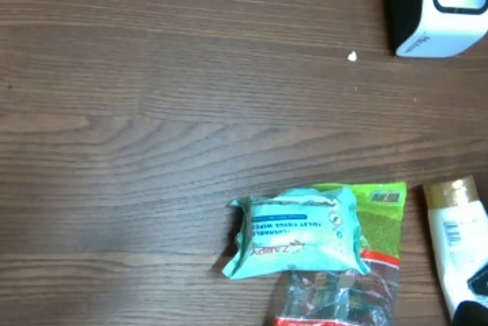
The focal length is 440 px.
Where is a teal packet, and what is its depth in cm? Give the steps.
Location: (297, 235)
Endpoints: (237, 234), (360, 229)
Apparent size = √((360 − 237)² + (234 − 229)²) = 123 px
Actual size ≈ 11.2 cm
Distance = focal length × actual size ÷ apparent size = 440 × 11.2 ÷ 123 = 40.1 cm
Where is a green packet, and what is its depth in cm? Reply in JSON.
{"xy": [334, 319], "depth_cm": 40.6}
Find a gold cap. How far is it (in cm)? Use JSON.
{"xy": [449, 194], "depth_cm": 44.5}
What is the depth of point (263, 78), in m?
0.455
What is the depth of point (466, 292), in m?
0.441
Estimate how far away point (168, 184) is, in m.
0.416
